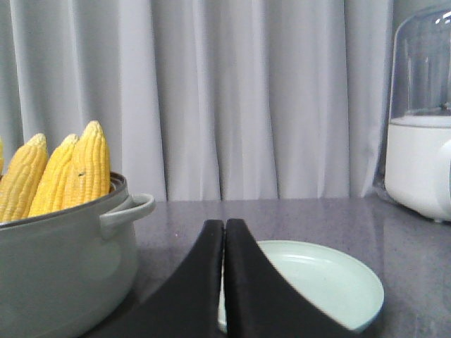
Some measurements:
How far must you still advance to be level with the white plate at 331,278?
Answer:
8.7 in
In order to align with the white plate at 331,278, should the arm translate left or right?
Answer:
right
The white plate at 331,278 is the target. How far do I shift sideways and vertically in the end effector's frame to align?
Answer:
4.7 in to the right; 7.9 in down
